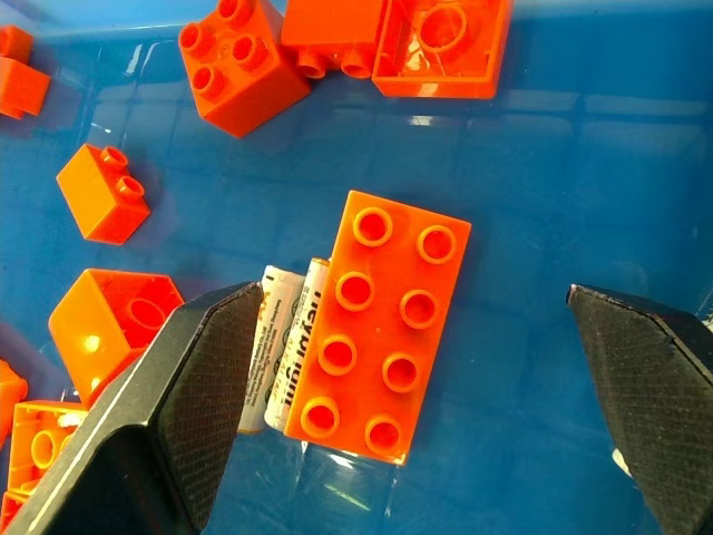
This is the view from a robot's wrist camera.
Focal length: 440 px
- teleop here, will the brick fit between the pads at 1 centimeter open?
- nope
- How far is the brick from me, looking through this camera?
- 10.6 centimeters
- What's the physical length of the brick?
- 6.1 centimeters
